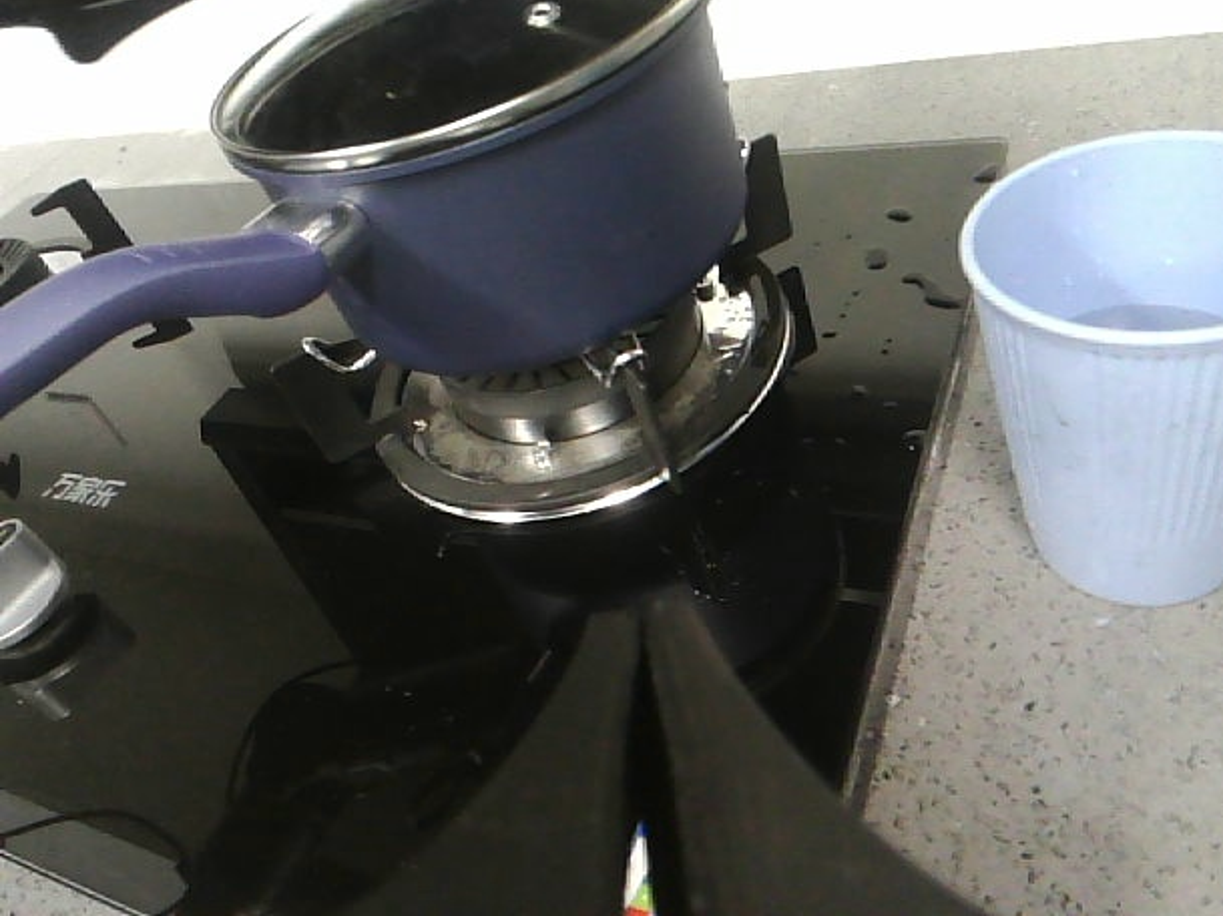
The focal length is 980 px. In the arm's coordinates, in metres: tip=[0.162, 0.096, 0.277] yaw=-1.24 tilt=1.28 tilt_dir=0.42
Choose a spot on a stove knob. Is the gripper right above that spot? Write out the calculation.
Stove knob: at (33, 575)
Going straight down, the gripper lands: below the picture
Offset right in the picture ≈ -0.275 m
Offset up in the picture ≈ 0.191 m
Picture right, in the arm's axes = (cos(yaw), sin(yaw)) = (cos(-1.24), sin(-1.24)) = (0.325, -0.946)
Picture up, in the arm's axes = (-sin(yaw), cos(yaw)) = (0.946, 0.325)
Move = offset right × picture right + offset up × picture up = -0.275 × (0.325, -0.946) + 0.191 × (0.946, 0.325) = (0.091, 0.322) m
New position = tip + move = (0.162, 0.096) + (0.091, 0.322) = (0.253, 0.418) m
Length of the move = √(0.091² + 0.322²) = 0.335 m
Lined up (within 0.02 m)? 0.335 ≥ 0.02, so no
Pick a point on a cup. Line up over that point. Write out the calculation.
Cup: at (1127, 258)
Going straight down, the gripper lands: below the picture
Offset right in the picture ≈ 0.114 m
Offset up in the picture ≈ 0.157 m
Picture right, in the arm's axes = (cos(yaw), sin(yaw)) = (cos(-1.24), sin(-1.24)) = (0.325, -0.946)
Picture up, in the arm's axes = (-sin(yaw), cos(yaw)) = (0.946, 0.325)
Move = offset right × picture right + offset up × picture up = 0.114 × (0.325, -0.946) + 0.157 × (0.946, 0.325) = (0.186, -0.057) m
New position = tip + move = (0.162, 0.096) + (0.186, -0.057) = (0.348, 0.039) m
Length of the move = √(0.186² + (-0.057)²) = 0.195 m
Lined up to begin with (within 0.02 m)? 0.195 ≥ 0.02, so no
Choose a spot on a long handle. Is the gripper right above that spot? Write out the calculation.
Long handle: at (262, 272)
Going straight down, the gripper lands: below the picture
Offset right in the picture ≈ -0.107 m
Offset up in the picture ≈ 0.162 m
Picture right, in the arm's axes = (cos(yaw), sin(yaw)) = (cos(-1.24), sin(-1.24)) = (0.325, -0.946)
Picture up, in the arm's axes = (-sin(yaw), cos(yaw)) = (0.946, 0.325)
Move = offset right × picture right + offset up × picture up = -0.107 × (0.325, -0.946) + 0.162 × (0.946, 0.325) = (0.118, 0.154) m
New position = tip + move = (0.162, 0.096) + (0.118, 0.154) = (0.280, 0.250) m
Length of the move = √(0.118² + 0.154²) = 0.194 m
Lined up (within 0.02 m)? 0.194 ≥ 0.02, so no
